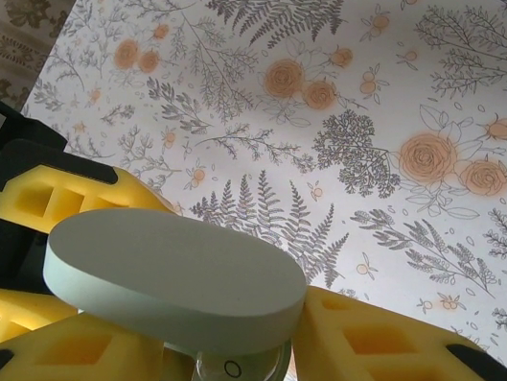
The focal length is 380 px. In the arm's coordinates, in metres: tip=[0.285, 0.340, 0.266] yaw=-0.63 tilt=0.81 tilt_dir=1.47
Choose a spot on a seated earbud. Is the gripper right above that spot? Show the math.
Seated earbud: pixel (230, 371)
Going straight down, the gripper lands at: (364, 265)
Gap right in the picture ≈ 0.004 m
Gap up in the picture ≈ -0.013 m
Picture right, in the arm's axes = (cos(yaw), sin(yaw)) = (cos(-0.63), sin(-0.63)) = (0.808, -0.589)
Picture up, in the arm's axes = (-sin(yaw), cos(yaw)) = (0.589, 0.808)
Move = gap right · picture right + gap up · picture up = 0.004 · (0.808, -0.589) + (-0.013) · (0.589, 0.808) = (-0.004, -0.013) m
Goal = tip + move = (0.285, 0.340) + (-0.004, -0.013) = (0.281, 0.327) m
Length of the move = √((-0.004)² + (-0.013)²) = 0.014 m
Lined up (within 0.02 m)? 0.014 < 0.02, so yes
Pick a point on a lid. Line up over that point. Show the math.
Lid: pixel (175, 273)
Going straight down, the gripper lands at: (364, 265)
Gap right in the picture ≈ 0.001 m
Gap up in the picture ≈ 0.008 m, after correcting for the viewing angle (in raw pixels, the point is below the landing spot)
Picture right, in the arm's axes = (cos(yaw), sin(yaw)) = (cos(-0.63), sin(-0.63)) = (0.808, -0.589)
Picture up, in the arm's axes = (-sin(yaw), cos(yaw)) = (0.589, 0.808)
Move = gap right · picture right + gap up · picture up = 0.001 · (0.808, -0.589) + 0.008 · (0.589, 0.808) = (0.006, 0.006) m
Goal = tip + move = (0.285, 0.340) + (0.006, 0.006) = (0.291, 0.346) m
Length of the move = √(0.006² + 0.006²) = 0.008 m
Lined up already (within 0.02 m)? 0.008 < 0.02, so yes
